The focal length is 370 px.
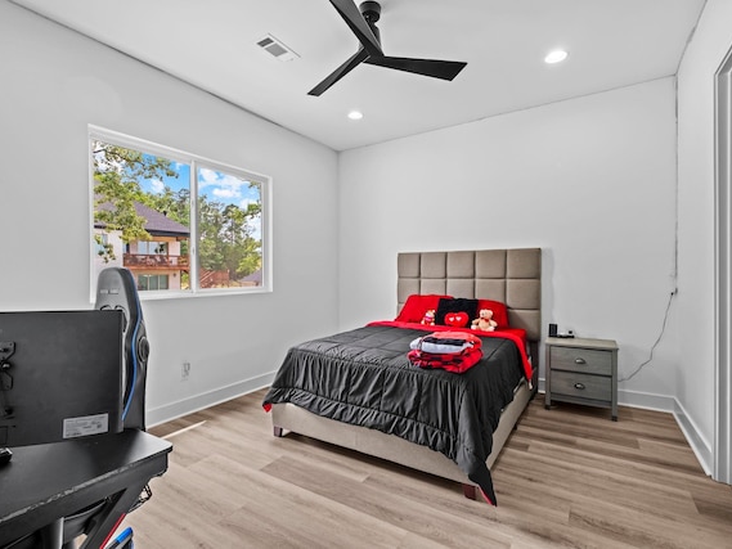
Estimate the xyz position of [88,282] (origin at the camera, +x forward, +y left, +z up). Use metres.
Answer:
(2.60, 1.89, -0.05)

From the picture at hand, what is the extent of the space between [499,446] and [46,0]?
150 inches

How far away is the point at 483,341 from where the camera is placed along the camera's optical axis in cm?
292

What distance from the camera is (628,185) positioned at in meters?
3.18

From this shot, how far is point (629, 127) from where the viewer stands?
3.18 m

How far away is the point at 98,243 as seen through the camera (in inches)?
108

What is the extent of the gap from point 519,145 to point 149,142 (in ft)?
10.7

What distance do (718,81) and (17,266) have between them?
4.17 meters

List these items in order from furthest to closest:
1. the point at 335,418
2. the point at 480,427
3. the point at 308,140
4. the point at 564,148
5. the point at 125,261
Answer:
the point at 308,140 > the point at 564,148 > the point at 125,261 > the point at 335,418 > the point at 480,427

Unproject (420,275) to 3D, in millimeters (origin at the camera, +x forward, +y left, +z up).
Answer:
(4177, -609, -14)

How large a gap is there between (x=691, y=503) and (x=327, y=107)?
12.6 ft

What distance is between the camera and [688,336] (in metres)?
2.62

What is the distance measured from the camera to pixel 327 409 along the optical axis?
246 centimetres

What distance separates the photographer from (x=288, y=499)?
200 centimetres

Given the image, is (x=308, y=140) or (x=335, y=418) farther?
(x=308, y=140)

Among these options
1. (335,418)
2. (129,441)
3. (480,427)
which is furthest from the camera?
(335,418)

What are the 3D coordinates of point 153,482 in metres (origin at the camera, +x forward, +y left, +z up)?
(2.17, 1.21, -1.19)

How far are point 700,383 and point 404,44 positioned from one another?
301 centimetres

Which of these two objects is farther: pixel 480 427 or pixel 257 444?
pixel 257 444

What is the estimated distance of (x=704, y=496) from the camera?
189 cm

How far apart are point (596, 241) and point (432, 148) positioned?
6.34 ft

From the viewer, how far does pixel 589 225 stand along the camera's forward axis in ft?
10.9

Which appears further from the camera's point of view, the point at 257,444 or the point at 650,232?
the point at 650,232
